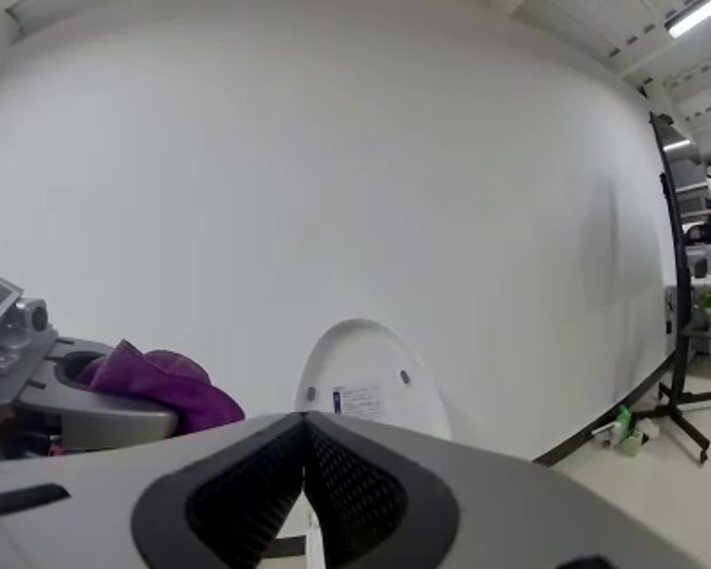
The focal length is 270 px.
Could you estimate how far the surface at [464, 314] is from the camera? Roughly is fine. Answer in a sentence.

From the viewpoint of this photo, the surface at [464, 314] is 97cm away.

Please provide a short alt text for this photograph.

A wrist-camera view shows a grey gripper before a plain white wall, with a purple cloth to the left.

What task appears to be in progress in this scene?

Possibly cleaning a toilet

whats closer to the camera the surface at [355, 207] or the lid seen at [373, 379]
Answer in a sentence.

Measured from the camera, the closer of the surface at [355, 207] and the lid seen at [373, 379] is the lid seen at [373, 379].

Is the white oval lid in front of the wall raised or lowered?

The white oval lid is raised.

